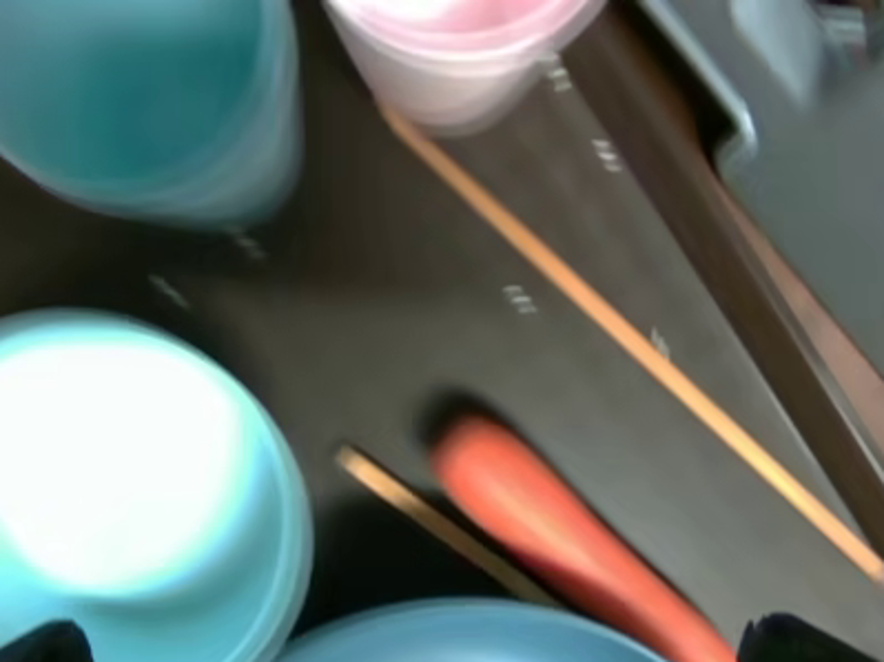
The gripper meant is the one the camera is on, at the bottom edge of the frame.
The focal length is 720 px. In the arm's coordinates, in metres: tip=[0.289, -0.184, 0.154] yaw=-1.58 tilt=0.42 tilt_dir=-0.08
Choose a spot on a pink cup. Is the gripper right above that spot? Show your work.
Pink cup: pixel (444, 54)
Where the gripper would land: (401, 476)
Offset right in the picture ~ 0.009 m
Offset up in the picture ~ 0.110 m
Picture right, in the arm's axes = (cos(yaw), sin(yaw)) = (cos(-1.58), sin(-1.58)) = (-0.009, -1.000)
Picture up, in the arm's axes = (-sin(yaw), cos(yaw)) = (1.000, -0.009)
Move = offset right * picture right + offset up * picture up = 0.009 * (-0.009, -1.000) + 0.110 * (1.000, -0.009) = (0.110, -0.010) m
Target = tip + move = (0.289, -0.184) + (0.110, -0.010) = (0.399, -0.194) m
Distance to move = sqrt(0.110**2 + (-0.010)**2) = 0.110 m
Lined up (within 0.02 m)? 0.110 >= 0.02, so no
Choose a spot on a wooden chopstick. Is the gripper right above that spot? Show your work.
Wooden chopstick: pixel (523, 240)
Where the gripper would land: (401, 476)
Offset right in the picture ~ 0.042 m
Offset up in the picture ~ 0.082 m
Picture right, in the arm's axes = (cos(yaw), sin(yaw)) = (cos(-1.58), sin(-1.58)) = (-0.009, -1.000)
Picture up, in the arm's axes = (-sin(yaw), cos(yaw)) = (1.000, -0.009)
Move = offset right * picture right + offset up * picture up = 0.042 * (-0.009, -1.000) + 0.082 * (1.000, -0.009) = (0.082, -0.043) m
Target = tip + move = (0.289, -0.184) + (0.082, -0.043) = (0.371, -0.227) m
Distance to move = sqrt(0.082**2 + (-0.043)**2) = 0.093 m
Lined up (within 0.02 m)? 0.093 >= 0.02, so no
